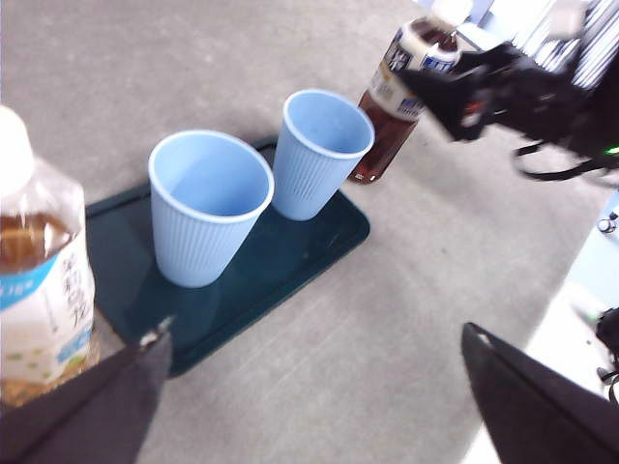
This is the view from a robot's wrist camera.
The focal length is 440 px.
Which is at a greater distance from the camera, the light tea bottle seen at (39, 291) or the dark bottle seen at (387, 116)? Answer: the dark bottle
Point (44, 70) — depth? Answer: 45.3 centimetres
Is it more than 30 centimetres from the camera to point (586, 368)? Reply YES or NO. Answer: YES
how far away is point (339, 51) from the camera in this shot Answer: 69.2 centimetres
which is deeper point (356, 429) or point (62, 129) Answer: point (62, 129)
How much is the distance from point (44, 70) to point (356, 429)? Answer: 46.0 centimetres
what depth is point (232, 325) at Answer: 35.7 centimetres
